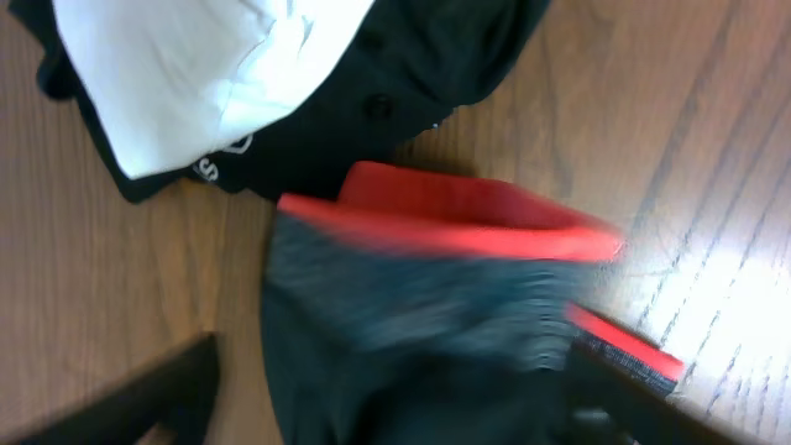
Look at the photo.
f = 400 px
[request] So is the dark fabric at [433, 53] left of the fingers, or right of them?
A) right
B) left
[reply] A) right
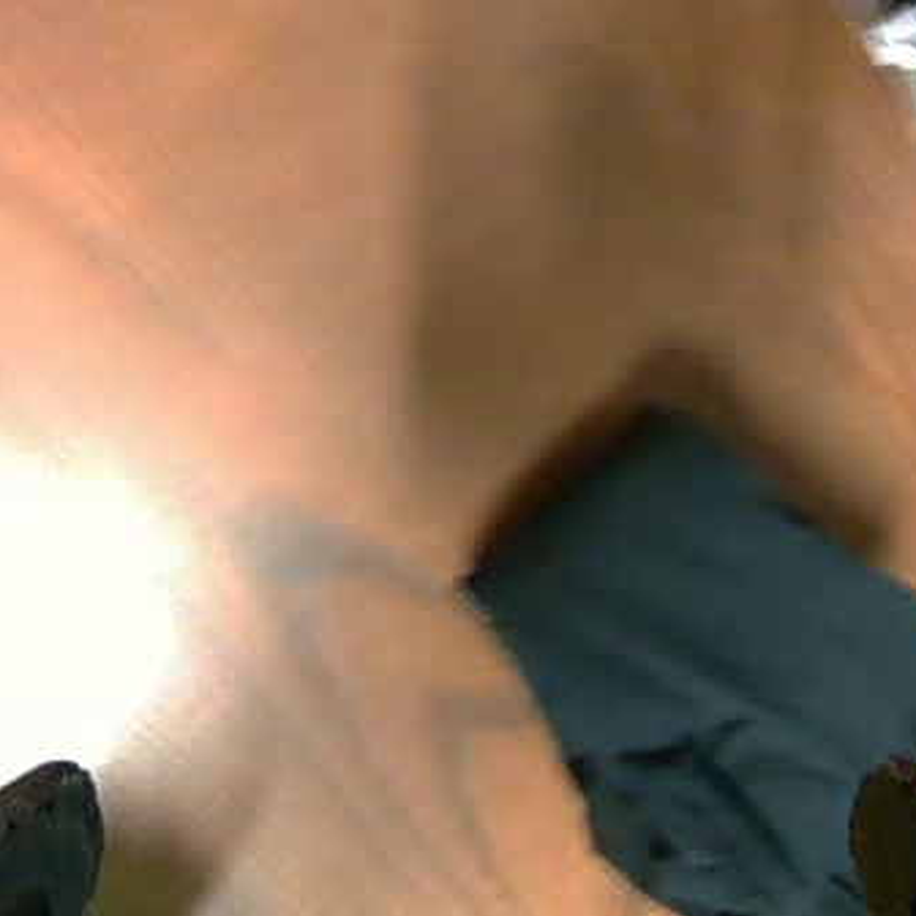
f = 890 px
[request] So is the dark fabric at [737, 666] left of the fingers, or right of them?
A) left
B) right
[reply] B) right
